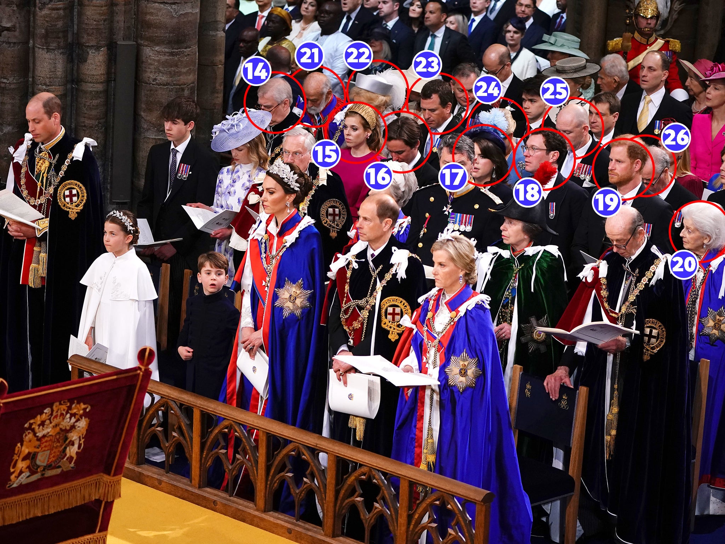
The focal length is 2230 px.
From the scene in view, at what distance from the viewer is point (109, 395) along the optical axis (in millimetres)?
9398

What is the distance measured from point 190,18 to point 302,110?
49.3 inches

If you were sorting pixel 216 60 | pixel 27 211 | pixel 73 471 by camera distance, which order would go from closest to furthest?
pixel 73 471 → pixel 27 211 → pixel 216 60

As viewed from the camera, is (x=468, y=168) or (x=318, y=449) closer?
(x=318, y=449)

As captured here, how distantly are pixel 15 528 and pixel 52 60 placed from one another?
8998 mm

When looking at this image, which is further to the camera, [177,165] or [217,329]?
[177,165]

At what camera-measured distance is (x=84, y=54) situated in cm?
1786

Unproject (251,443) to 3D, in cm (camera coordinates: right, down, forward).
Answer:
(-54, 83, 1081)

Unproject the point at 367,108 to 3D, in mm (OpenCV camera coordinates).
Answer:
(35, -1119, 15312)

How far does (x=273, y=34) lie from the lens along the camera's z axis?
22.9 m

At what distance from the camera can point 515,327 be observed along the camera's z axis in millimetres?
12937

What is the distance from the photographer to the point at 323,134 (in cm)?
1766

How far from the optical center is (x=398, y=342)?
11719mm

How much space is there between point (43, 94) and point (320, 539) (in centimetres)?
564

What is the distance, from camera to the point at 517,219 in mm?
12672

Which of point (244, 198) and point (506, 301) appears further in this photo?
point (244, 198)

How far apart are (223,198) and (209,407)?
485 cm

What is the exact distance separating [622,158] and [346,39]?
328 inches

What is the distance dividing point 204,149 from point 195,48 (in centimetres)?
202

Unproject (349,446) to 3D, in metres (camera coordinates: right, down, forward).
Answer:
(-0.06, 0.80, 10.23)

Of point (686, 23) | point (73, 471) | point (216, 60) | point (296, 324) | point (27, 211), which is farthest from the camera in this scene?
point (686, 23)

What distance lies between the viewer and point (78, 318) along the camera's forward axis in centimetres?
1570

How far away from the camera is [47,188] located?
49.9 ft
